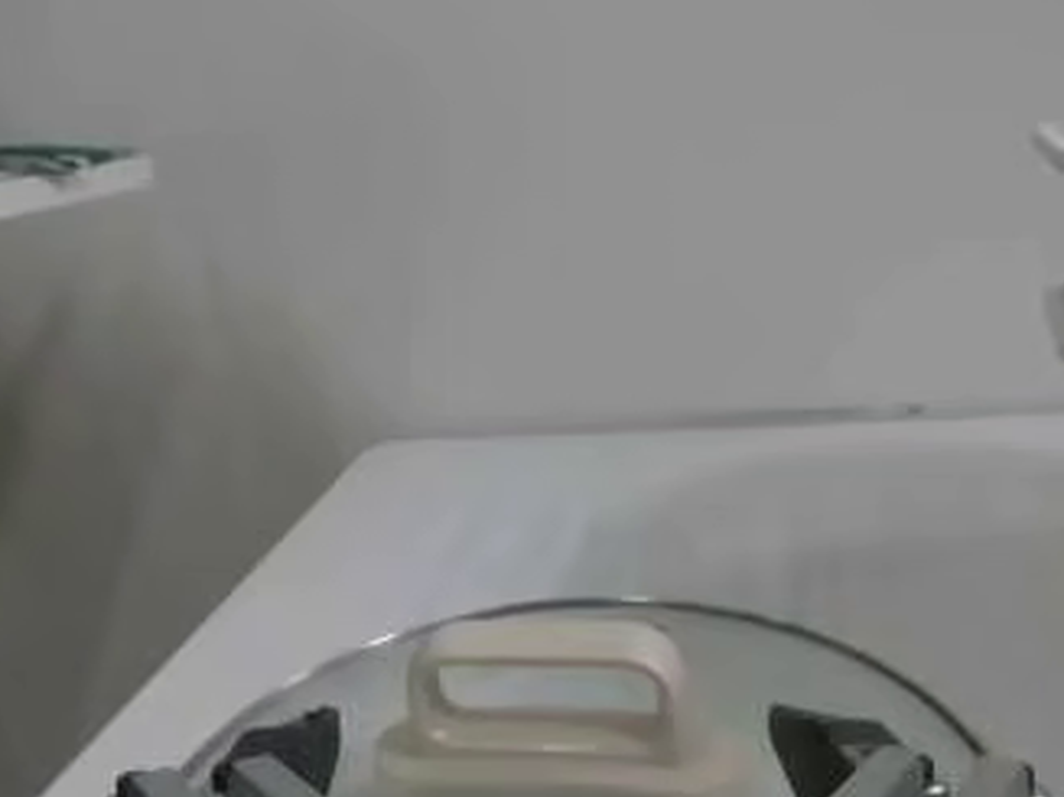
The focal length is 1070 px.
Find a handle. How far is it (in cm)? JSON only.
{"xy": [545, 645], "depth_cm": 32.0}
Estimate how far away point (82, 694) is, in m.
0.882
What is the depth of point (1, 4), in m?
0.707
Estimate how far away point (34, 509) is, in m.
0.829
